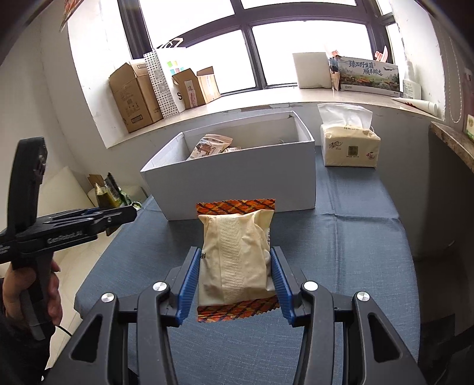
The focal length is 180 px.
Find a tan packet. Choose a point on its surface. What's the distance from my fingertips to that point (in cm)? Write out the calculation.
Where the fingertips would meet: at (235, 255), depth ≈ 12.9 cm
Tan packet: at (213, 143), depth ≈ 36.3 cm
Forward = object depth − fingertip depth = 36.3 − 12.9 = 23.4 cm
Right of the fingertips ≈ -4.4 cm
Down from the fingertips ≈ -16.4 cm
Straight-line distance = √(forward² + right² + down²) = √(23.4² + (-4.4)² + (-16.4)²) = 28.9 cm
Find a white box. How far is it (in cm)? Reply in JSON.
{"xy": [275, 162], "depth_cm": 24.4}
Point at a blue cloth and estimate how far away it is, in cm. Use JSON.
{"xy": [349, 245], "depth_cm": 21.4}
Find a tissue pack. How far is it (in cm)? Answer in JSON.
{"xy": [349, 142], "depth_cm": 31.2}
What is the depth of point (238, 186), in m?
0.278
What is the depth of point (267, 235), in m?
0.125
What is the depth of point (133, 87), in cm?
68.2
